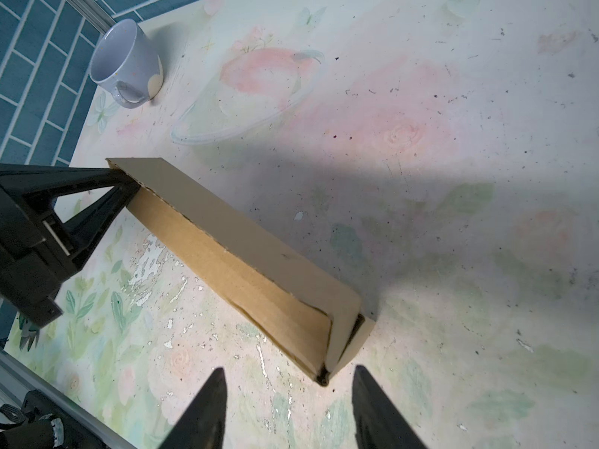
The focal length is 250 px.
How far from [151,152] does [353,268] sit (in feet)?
1.33

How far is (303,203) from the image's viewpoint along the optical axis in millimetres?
312

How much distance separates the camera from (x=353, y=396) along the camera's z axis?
0.292 ft

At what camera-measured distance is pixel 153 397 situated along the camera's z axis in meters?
0.31

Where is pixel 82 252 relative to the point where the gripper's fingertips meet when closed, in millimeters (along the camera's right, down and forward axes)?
(-151, -35, 82)

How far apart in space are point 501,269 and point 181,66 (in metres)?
0.57

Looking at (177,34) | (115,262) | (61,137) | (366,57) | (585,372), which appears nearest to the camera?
(585,372)

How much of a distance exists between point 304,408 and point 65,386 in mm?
404

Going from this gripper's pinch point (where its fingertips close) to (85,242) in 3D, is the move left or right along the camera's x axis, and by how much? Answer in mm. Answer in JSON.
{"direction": "left", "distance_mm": 151}

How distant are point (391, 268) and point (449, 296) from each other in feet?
0.17

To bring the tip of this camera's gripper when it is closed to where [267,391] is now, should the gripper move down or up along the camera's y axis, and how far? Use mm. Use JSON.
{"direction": "down", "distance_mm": 114}

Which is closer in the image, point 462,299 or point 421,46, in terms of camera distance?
point 462,299

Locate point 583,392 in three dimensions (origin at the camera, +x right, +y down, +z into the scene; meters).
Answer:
(0.207, 0.115, 0.192)

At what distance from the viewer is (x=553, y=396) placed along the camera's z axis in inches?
7.71

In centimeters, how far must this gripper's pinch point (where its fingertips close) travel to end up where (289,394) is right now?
20.0

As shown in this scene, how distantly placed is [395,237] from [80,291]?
515 mm

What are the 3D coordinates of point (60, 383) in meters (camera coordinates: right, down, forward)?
(-0.390, 0.241, 0.380)

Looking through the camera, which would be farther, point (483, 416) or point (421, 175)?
point (421, 175)

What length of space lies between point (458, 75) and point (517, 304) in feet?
0.74

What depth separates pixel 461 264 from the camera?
0.24m

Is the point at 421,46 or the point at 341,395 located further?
the point at 421,46

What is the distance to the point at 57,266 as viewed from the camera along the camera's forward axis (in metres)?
0.16

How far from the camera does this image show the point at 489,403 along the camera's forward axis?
0.21 metres

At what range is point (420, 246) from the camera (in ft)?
0.84

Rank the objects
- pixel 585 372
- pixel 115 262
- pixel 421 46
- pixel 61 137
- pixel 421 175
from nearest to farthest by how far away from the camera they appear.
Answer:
pixel 585 372 < pixel 421 175 < pixel 421 46 < pixel 115 262 < pixel 61 137

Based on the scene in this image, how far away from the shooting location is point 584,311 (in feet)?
0.67

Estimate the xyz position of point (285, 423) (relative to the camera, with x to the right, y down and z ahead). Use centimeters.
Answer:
(-1.5, 19.1, 25.1)
